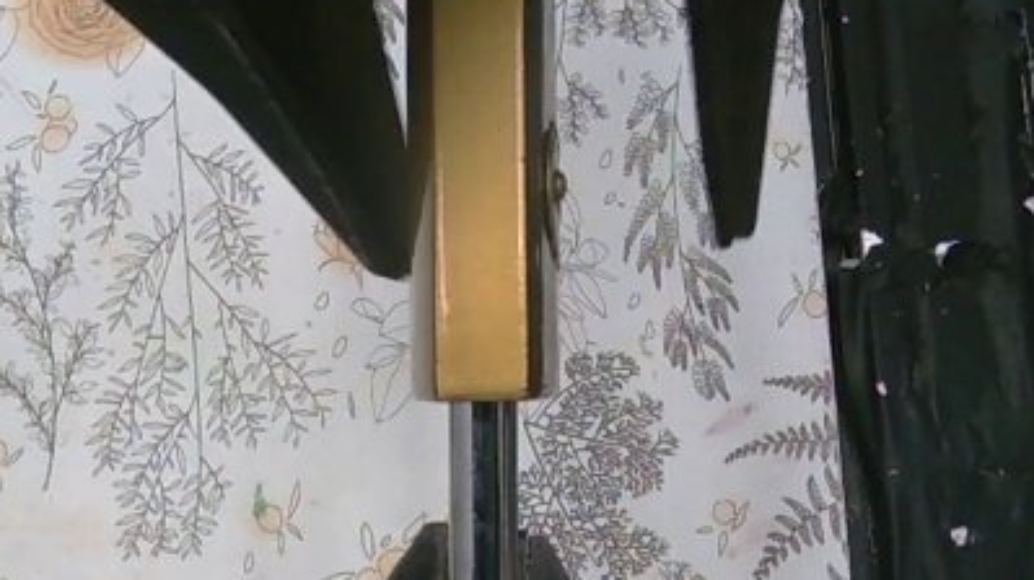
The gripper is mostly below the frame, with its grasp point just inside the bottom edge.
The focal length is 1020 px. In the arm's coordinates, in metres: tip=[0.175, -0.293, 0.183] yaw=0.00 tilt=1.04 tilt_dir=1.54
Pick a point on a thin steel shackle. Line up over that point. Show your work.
Thin steel shackle: pixel (485, 462)
Where the gripper would land: (488, 554)
Offset right in the image ≈ -0.002 m
Offset up in the image ≈ 0.006 m
Image right, in the arm's axes = (cos(yaw), sin(yaw)) = (cos(0.00), sin(0.00)) = (1.000, 0.000)
Image up, in the arm's axes = (-sin(yaw), cos(yaw)) = (0.000, 1.000)
Move = offset right × image right + offset up × image up = -0.002 × (1.000, 0.000) + 0.006 × (0.000, 1.000) = (-0.002, 0.006) m
Target = tip + move = (0.175, -0.293) + (-0.002, 0.006) = (0.173, -0.287) m
Length of the move = √((-0.002)² + 0.006²) = 0.006 m
Lined up before the move (within 0.02 m)? 0.006 < 0.02, so yes
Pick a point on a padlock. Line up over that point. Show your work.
Padlock: pixel (480, 138)
Where the gripper would land: (488, 554)
Offset right in the image ≈ -0.003 m
Offset up in the image ≈ 0.033 m
Image right, in the arm's axes = (cos(yaw), sin(yaw)) = (cos(0.00), sin(0.00)) = (1.000, 0.000)
Image up, in the arm's axes = (-sin(yaw), cos(yaw)) = (0.000, 1.000)
Move = offset right × image right + offset up × image up = -0.003 × (1.000, 0.000) + 0.033 × (0.000, 1.000) = (-0.003, 0.033) m
Target = tip + move = (0.175, -0.293) + (-0.003, 0.033) = (0.172, -0.260) m
Length of the move = √((-0.003)² + 0.033²) = 0.033 m
Lined up before the move (within 0.02 m)? 0.033 ≥ 0.02, so no
